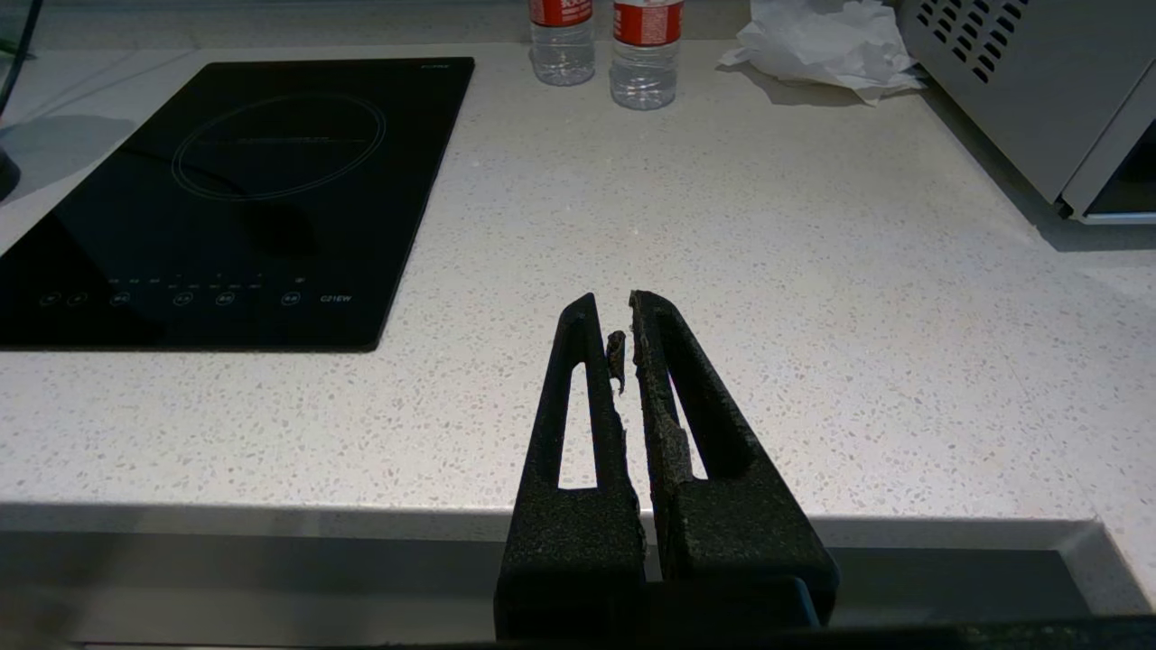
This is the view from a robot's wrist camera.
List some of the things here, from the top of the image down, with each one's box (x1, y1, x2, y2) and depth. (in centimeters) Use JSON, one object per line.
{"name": "crumpled white paper", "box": [719, 0, 923, 106], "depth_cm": 54.3}
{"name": "clear plastic water bottle", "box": [530, 0, 594, 86], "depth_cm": 58.0}
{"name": "clear plastic water bottle", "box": [610, 0, 683, 110], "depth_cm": 50.8}
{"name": "gray metal microwave", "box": [898, 0, 1156, 224], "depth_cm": 38.5}
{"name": "black induction cooktop", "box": [0, 58, 473, 349], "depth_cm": 46.8}

